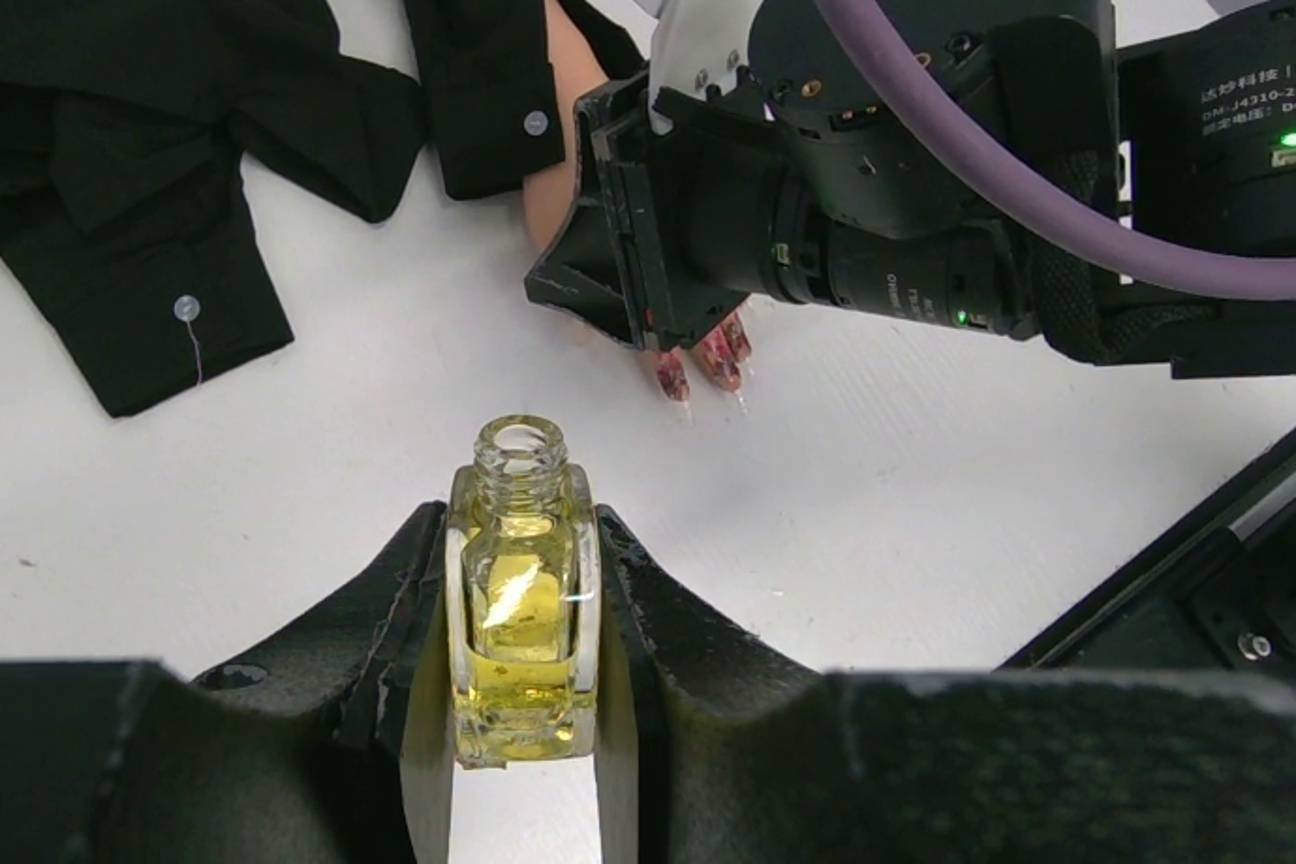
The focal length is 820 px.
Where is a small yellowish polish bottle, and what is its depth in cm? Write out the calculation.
Position in the image: (521, 517)
Opposite edges: (512, 417), (534, 759)
Span in the image = sqrt((534 - 512)**2 + (759 - 417)**2) = 343 px
Physical span ~ 5.0 cm
Distance from the camera = focal length * physical span / span in the image = 820 * 5.0 / 343 = 12.0 cm
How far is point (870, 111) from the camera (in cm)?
18.3
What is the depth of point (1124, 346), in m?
0.204
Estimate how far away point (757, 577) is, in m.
0.394
